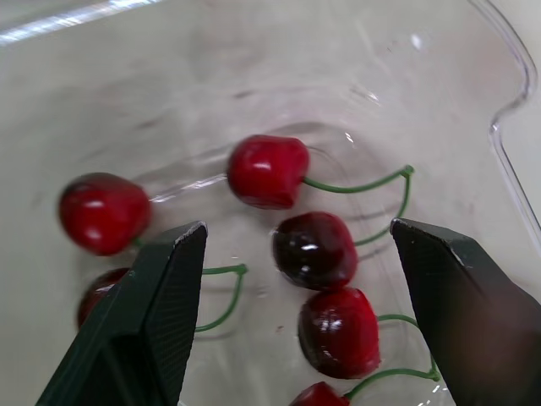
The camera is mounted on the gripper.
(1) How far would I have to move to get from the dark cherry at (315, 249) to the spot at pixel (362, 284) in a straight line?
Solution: Roughly 0.035 m in a straight line.
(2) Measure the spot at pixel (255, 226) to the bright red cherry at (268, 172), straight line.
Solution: Roughly 0.027 m in a straight line.
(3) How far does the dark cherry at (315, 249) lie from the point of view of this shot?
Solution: Somewhere near 0.116 m.
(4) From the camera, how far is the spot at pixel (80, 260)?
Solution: Roughly 0.131 m.
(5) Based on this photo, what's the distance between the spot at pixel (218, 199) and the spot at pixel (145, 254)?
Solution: Around 0.068 m.
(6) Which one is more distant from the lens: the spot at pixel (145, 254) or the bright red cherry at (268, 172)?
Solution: The bright red cherry at (268, 172) is further away.
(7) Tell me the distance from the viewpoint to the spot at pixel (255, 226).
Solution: Estimated at 0.139 m.
